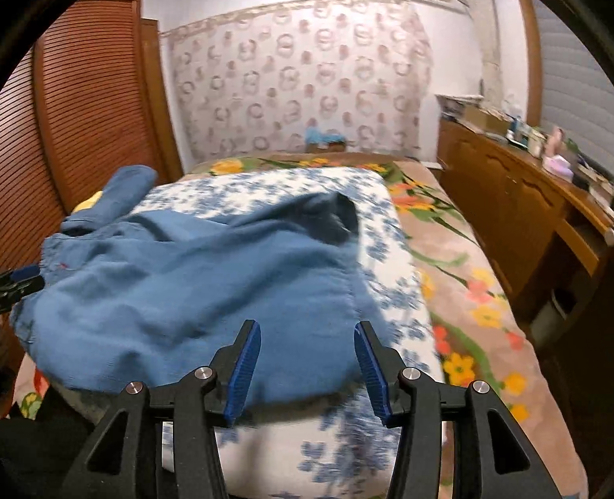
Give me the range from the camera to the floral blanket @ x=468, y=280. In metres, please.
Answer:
I'd say 0.578 metres.
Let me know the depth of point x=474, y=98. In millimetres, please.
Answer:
1320 millimetres or so.
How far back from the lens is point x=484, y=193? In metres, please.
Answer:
Approximately 1.163 metres.
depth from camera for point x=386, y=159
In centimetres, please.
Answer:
The depth is 141.8 centimetres.
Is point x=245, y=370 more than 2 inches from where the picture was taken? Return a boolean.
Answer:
True
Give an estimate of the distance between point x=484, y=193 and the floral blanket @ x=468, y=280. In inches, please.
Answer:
About 36.5 inches apart.
